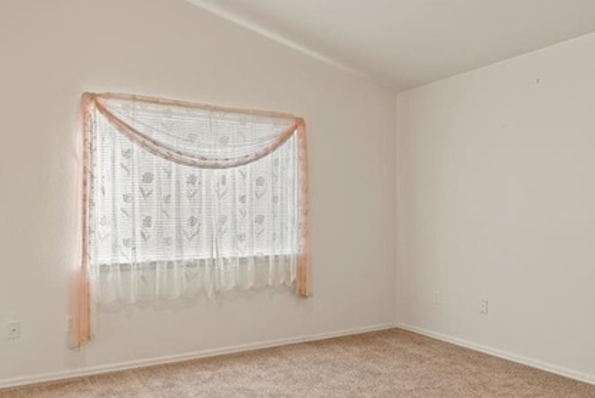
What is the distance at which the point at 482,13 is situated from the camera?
3.44 metres

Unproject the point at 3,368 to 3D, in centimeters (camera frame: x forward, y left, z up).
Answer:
(351, 189, -110)

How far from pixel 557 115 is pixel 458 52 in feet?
2.93

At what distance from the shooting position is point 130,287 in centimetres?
386

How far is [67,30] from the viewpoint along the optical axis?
3.80 m

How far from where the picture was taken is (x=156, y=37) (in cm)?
408

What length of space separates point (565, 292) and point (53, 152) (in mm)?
3596

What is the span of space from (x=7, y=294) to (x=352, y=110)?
3082 mm

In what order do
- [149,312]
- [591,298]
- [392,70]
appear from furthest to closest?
[392,70], [149,312], [591,298]

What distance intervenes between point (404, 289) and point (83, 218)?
2.87 metres

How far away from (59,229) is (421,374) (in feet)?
8.69

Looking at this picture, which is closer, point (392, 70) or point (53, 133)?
point (53, 133)

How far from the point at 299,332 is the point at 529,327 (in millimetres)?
1873

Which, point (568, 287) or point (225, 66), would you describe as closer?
point (568, 287)

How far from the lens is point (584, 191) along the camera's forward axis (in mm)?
3399

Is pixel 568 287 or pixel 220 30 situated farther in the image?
pixel 220 30

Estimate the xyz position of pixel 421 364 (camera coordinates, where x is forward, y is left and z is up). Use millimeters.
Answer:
(3780, -904, -1205)

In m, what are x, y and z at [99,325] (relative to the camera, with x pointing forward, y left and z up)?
(3.79, 1.38, -0.89)

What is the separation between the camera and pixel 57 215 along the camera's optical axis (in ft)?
12.2

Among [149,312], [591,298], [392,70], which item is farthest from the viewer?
[392,70]

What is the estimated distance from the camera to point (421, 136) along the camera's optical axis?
485 cm

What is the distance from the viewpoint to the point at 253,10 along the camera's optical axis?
4.18 metres

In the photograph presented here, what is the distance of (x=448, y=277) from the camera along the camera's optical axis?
4.49 meters
